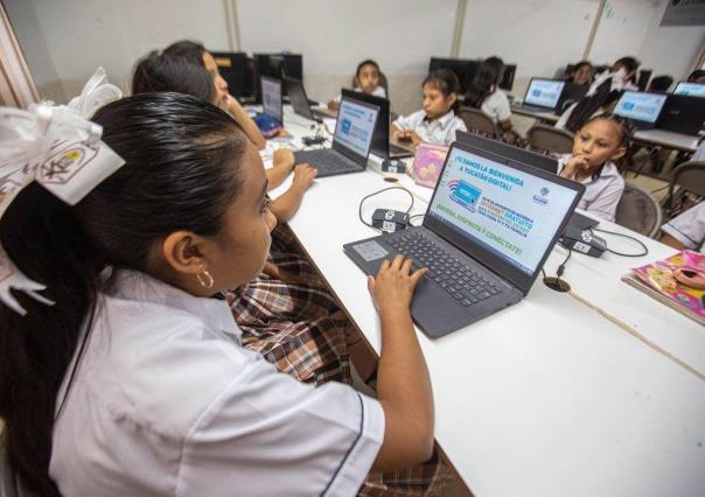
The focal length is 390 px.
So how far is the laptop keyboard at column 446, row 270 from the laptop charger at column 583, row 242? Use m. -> Approximately 0.369 m
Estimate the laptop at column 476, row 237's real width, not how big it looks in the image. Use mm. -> Approximately 360 mm
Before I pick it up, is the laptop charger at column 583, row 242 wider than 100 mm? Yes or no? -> No
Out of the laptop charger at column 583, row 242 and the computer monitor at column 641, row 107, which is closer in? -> The laptop charger
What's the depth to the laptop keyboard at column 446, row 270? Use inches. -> Approximately 29.3 in
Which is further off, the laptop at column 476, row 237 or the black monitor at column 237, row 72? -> The black monitor
